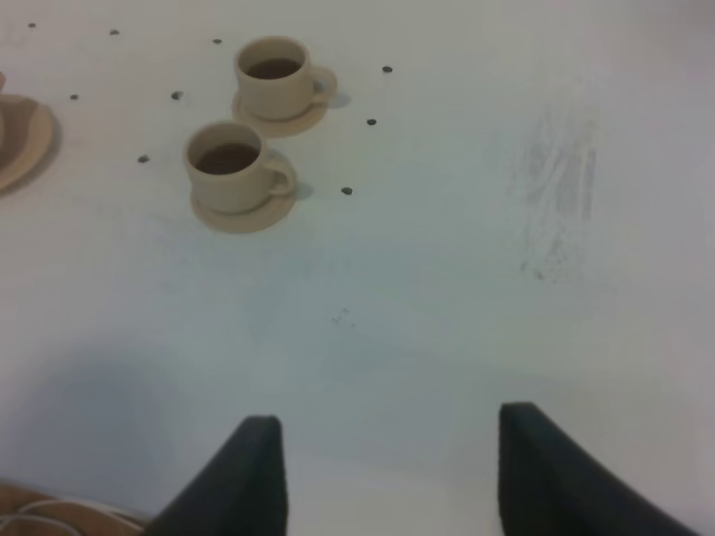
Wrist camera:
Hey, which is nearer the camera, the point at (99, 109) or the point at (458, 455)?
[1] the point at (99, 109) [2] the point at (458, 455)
2
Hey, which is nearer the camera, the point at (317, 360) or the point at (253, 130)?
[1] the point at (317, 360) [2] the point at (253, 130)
1
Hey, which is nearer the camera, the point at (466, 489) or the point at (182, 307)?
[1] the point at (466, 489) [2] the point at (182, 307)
1
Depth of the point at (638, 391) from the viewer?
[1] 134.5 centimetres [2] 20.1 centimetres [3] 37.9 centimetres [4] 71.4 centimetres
3
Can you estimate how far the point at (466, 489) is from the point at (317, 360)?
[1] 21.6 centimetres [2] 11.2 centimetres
2
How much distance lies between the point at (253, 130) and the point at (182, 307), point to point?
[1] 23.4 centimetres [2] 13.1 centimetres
2
